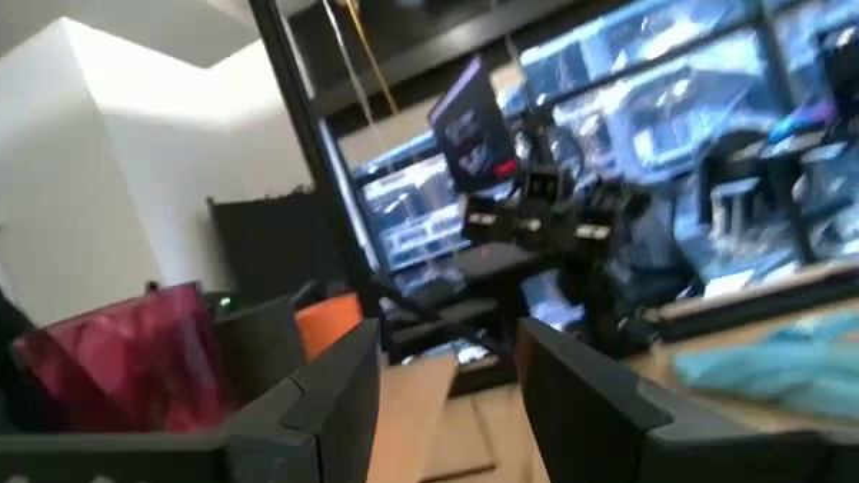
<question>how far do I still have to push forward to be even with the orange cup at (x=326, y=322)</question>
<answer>Around 30.0 cm</answer>
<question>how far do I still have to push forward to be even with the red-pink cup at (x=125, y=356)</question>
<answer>Around 10.7 cm</answer>
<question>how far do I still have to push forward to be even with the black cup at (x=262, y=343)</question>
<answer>Around 18.6 cm</answer>
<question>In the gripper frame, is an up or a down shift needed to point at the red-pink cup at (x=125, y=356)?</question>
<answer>Down</answer>
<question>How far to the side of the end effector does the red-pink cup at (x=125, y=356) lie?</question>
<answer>15.6 cm left</answer>
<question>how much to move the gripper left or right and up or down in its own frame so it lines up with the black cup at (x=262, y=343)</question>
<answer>11.4 cm left, 11.4 cm down</answer>
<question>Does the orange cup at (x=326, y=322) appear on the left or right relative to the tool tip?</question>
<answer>Left</answer>
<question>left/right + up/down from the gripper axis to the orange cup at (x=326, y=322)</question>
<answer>9.1 cm left, 15.9 cm down</answer>
